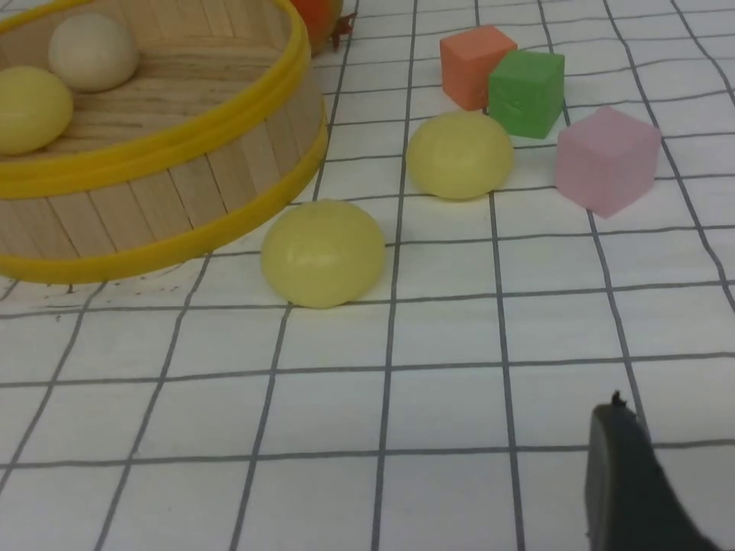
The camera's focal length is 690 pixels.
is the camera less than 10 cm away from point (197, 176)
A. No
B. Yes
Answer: A
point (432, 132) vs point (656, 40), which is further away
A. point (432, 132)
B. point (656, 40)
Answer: B
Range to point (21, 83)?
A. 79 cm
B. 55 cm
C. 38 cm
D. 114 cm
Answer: C
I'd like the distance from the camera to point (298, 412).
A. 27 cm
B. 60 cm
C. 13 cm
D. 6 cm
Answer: A
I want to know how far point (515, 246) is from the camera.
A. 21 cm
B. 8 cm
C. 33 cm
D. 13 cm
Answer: C
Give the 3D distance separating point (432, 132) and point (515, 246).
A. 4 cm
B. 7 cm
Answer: B
